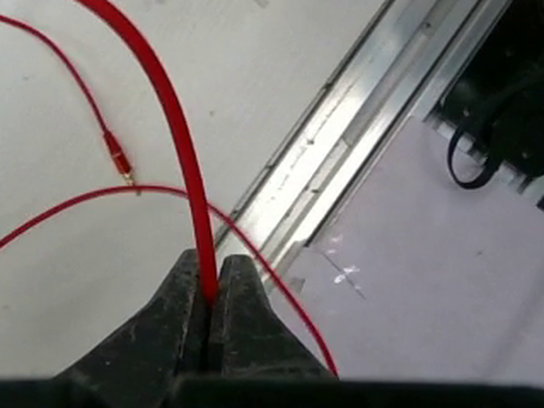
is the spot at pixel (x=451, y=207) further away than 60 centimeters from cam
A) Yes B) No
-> B
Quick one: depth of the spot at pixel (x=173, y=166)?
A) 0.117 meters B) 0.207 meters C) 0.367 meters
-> C
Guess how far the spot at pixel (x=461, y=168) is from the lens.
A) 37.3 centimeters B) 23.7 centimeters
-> A
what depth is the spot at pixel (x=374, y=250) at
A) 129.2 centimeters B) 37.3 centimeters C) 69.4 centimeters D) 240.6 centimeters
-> B
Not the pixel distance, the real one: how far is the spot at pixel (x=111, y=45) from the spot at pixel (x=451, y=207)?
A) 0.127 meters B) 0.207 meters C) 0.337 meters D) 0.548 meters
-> B
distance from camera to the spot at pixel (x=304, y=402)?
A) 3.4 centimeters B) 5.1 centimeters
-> A
